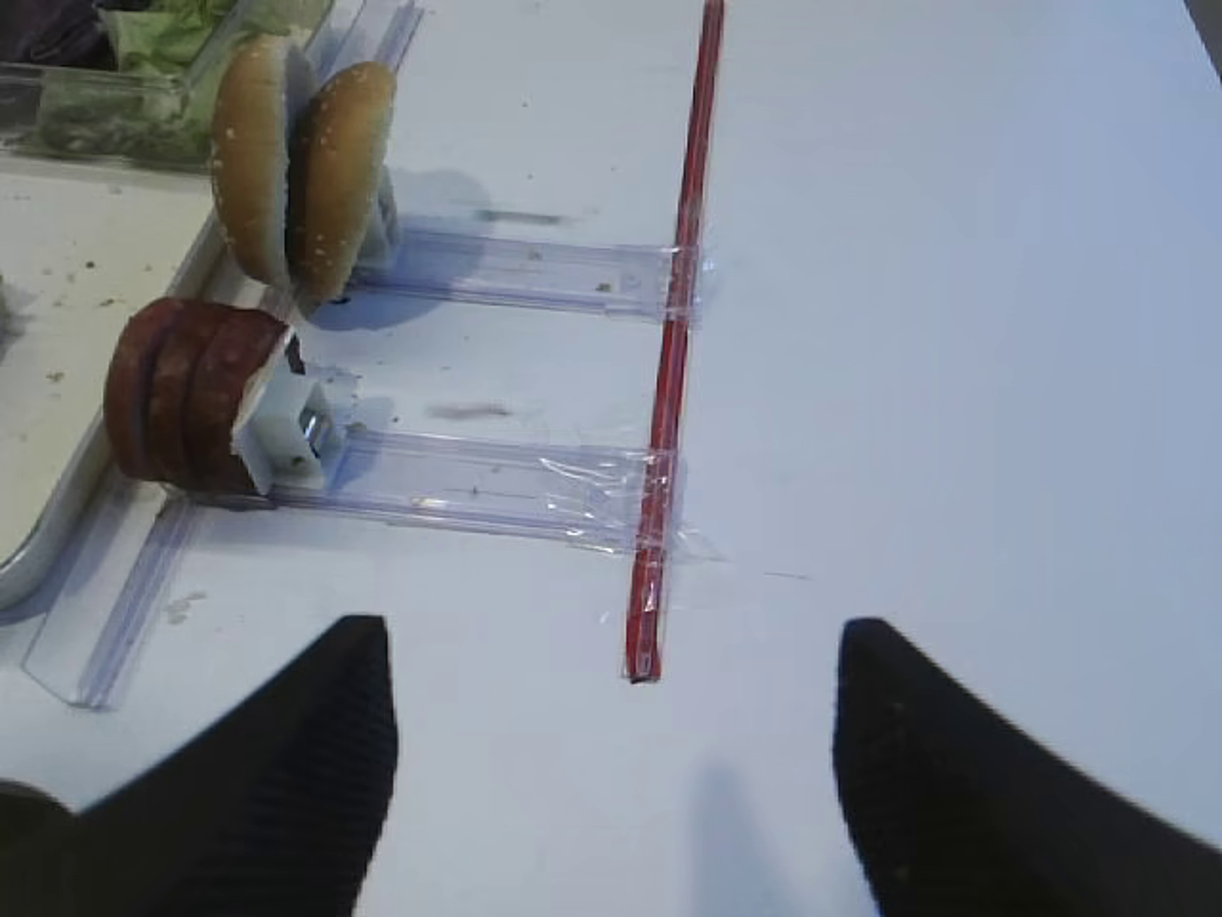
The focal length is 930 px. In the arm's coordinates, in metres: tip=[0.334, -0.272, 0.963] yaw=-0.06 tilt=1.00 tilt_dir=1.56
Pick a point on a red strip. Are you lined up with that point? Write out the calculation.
Red strip: at (642, 648)
Where the gripper would land if it went straight down: (656, 905)
Gap right in the picture: about -0.002 m
Gap up in the picture: about 0.074 m
Picture right, in the arm's axes = (cos(yaw), sin(yaw)) = (cos(-0.06), sin(-0.06)) = (0.998, -0.060)
Picture up, in the arm's axes = (-sin(yaw), cos(yaw)) = (0.060, 0.998)
Move = gap right * picture right + gap up * picture up = -0.002 * (0.998, -0.060) + 0.074 * (0.060, 0.998) = (0.002, 0.074) m
New position = tip + move = (0.334, -0.272) + (0.002, 0.074) = (0.336, -0.198) m
Length of the move = sqrt(0.002^2 + 0.074^2) = 0.074 m
Lined up (within 0.02 m)? 0.074 >= 0.02, so no
